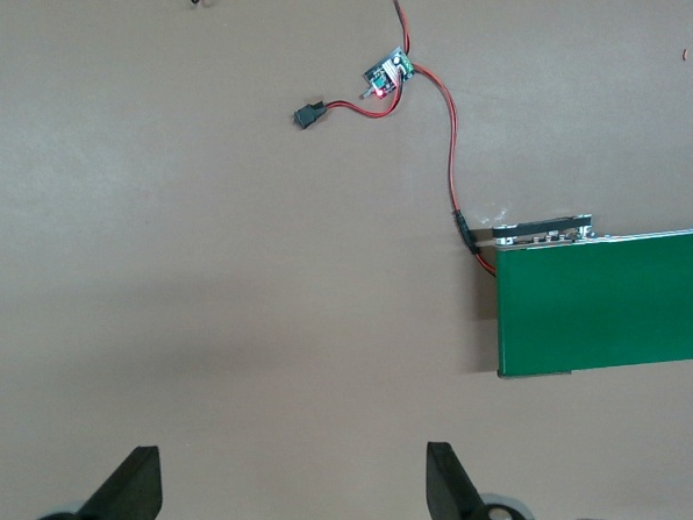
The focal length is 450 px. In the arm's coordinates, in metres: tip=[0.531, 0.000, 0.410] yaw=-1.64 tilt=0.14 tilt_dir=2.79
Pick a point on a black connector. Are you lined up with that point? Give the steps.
Black connector: at (306, 115)
Where the gripper would land: (328, 262)
Offset right in the picture ~ -0.021 m
Offset up in the picture ~ 0.175 m
Picture right, in the arm's axes = (cos(yaw), sin(yaw)) = (cos(-1.64), sin(-1.64)) = (-0.069, -0.998)
Picture up, in the arm's axes = (-sin(yaw), cos(yaw)) = (0.998, -0.069)
Move = offset right * picture right + offset up * picture up = -0.021 * (-0.069, -0.998) + 0.175 * (0.998, -0.069) = (0.176, 0.009) m
Target = tip + move = (0.531, 0.000) + (0.176, 0.009) = (0.707, 0.009) m
Distance to move = sqrt(0.176**2 + 0.009**2) = 0.176 m
Lined up (within 0.02 m)? 0.176 >= 0.02, so no
